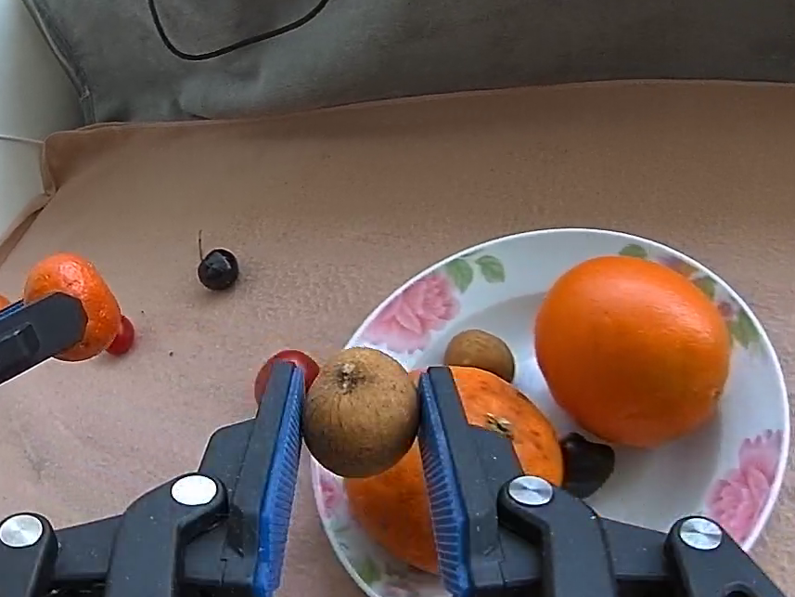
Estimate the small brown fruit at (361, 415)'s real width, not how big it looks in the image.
2.3 centimetres
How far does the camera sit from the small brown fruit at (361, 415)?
10.6 centimetres
